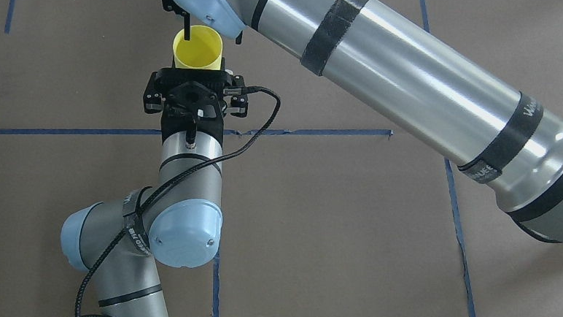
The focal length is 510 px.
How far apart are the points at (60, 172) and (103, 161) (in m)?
0.07
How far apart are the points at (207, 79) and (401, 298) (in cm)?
47.0
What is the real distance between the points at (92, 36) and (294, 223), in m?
0.52
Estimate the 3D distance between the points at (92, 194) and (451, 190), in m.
0.60
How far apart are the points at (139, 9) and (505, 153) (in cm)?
77.5
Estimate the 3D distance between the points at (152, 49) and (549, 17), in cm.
76.8
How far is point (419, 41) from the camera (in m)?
0.41
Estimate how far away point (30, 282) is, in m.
0.80
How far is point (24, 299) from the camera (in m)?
0.79
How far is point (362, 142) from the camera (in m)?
0.89
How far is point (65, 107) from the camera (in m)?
0.91
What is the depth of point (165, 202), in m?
0.55
